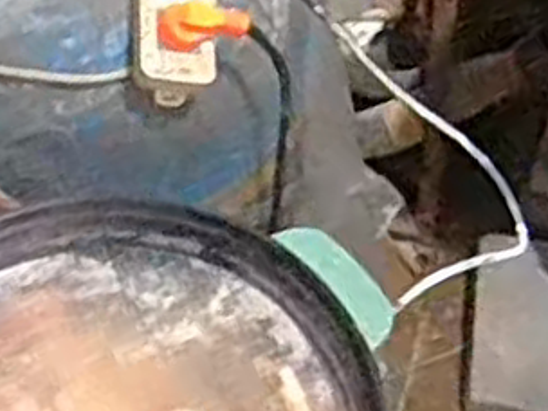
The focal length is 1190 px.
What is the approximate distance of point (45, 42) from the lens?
33.58 inches

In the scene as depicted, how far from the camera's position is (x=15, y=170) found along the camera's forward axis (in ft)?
2.889

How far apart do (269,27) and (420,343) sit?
0.713m

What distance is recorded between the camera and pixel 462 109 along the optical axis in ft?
5.301

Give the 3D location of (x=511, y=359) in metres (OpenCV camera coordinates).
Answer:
(0.288, 0.188, 1.465)

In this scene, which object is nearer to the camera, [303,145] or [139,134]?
[139,134]

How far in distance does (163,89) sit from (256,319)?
0.922 ft

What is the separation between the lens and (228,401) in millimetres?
588

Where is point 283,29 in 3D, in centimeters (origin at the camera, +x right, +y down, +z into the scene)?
(0.8, -14.1, 94.9)

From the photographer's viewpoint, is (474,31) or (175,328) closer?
(175,328)

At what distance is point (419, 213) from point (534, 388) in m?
0.282

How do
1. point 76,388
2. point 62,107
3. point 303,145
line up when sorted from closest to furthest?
1. point 76,388
2. point 62,107
3. point 303,145

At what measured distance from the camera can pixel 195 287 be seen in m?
0.616

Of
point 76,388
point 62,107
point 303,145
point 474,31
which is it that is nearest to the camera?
point 76,388

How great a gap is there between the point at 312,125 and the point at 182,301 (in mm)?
495

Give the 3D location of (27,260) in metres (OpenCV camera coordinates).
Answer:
(-0.126, 0.028, 0.606)

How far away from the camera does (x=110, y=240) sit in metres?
0.617

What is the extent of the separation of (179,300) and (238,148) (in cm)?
36.2

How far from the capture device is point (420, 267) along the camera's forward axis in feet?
5.171

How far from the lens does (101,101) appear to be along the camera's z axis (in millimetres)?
865

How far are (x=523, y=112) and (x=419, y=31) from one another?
0.212 meters

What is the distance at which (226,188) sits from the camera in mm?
978

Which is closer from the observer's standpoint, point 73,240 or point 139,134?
point 73,240
